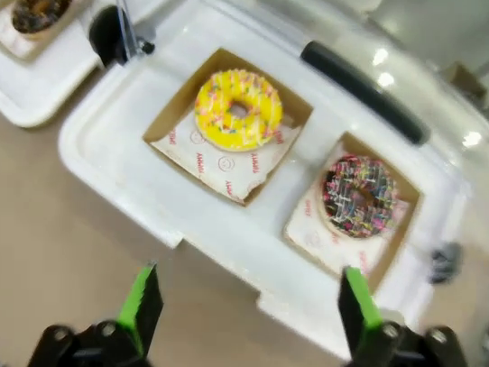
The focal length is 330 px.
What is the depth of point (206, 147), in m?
0.351
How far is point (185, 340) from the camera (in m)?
0.318
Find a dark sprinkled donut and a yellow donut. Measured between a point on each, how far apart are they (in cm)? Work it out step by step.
Dark sprinkled donut: pixel (41, 6), depth ≈ 34.9 cm
Yellow donut: pixel (229, 132), depth ≈ 33.1 cm
Difference in the image plane ≈ 31.8 cm
Depth difference = 34.9 - 33.1 = 1.8 cm
Total distance = sqrt(difference in the image plane^2 + depth difference^2) = sqrt(31.8^2 + 1.8^2) = 31.9 cm
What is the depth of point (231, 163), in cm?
34.7
